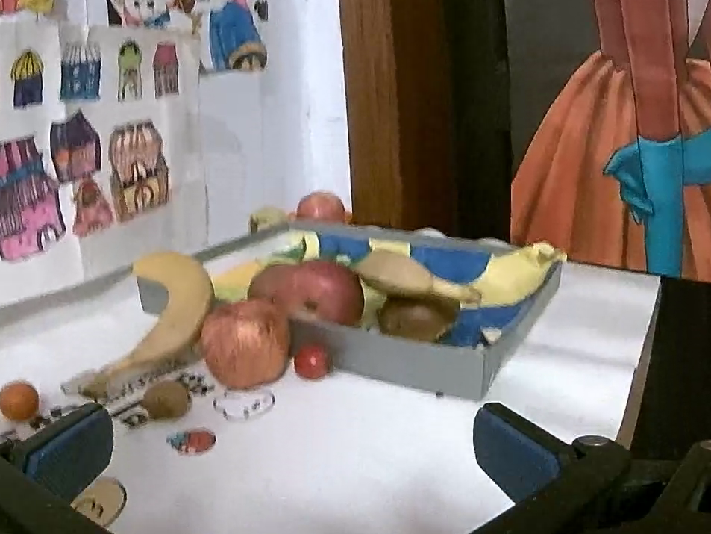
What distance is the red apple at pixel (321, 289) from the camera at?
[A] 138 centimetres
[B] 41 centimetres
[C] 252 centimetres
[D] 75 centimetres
B

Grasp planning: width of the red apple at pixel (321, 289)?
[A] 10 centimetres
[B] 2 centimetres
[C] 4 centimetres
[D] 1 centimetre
C

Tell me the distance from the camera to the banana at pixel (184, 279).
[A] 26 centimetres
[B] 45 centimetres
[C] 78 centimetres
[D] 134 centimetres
B

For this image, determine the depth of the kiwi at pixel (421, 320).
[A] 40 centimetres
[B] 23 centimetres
A

